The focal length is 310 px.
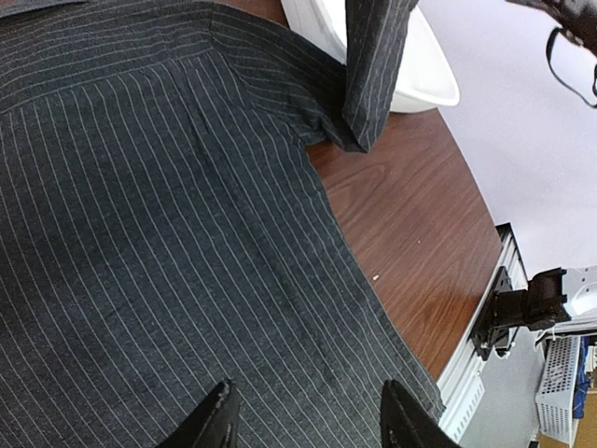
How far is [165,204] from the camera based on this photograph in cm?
23.0

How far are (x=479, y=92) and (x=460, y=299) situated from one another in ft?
1.30

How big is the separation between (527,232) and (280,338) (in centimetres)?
62.2

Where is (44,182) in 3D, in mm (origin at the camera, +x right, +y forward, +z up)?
(-196, 176, 38)

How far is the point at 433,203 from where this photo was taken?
1.451 feet

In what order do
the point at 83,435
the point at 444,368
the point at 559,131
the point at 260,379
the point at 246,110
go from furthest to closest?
the point at 559,131, the point at 444,368, the point at 246,110, the point at 260,379, the point at 83,435

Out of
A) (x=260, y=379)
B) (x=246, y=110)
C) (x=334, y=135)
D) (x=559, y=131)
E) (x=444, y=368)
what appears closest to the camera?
(x=260, y=379)

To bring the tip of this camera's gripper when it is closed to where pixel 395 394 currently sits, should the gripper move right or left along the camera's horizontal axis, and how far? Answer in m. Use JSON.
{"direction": "right", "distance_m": 0.024}

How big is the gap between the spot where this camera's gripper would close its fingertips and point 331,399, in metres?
0.21

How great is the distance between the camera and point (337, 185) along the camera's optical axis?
0.34m

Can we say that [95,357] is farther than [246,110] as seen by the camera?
No

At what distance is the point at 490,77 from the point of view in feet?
1.57

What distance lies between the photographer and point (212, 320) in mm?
232

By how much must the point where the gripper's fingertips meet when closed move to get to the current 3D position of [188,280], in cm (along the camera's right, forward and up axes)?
(-9.2, 13.6, 1.7)

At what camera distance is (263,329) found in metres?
0.25

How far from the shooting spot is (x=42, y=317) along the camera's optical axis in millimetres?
159

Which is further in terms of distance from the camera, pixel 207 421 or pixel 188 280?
pixel 188 280

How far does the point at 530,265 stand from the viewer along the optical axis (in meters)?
0.62

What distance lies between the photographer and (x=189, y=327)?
0.22 metres

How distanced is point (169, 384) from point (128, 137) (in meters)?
0.20

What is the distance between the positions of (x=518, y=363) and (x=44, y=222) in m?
0.78

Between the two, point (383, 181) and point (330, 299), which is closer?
point (330, 299)

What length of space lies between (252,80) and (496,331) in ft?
1.78

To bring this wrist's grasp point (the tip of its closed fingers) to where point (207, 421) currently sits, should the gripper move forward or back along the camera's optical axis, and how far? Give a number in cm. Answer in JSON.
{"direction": "back", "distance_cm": 2.7}

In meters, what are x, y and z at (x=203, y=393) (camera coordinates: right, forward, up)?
(-0.079, 0.213, -0.123)

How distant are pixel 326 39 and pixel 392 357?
349 millimetres

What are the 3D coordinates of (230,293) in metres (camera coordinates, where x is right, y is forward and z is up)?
(-0.061, 0.244, -0.048)
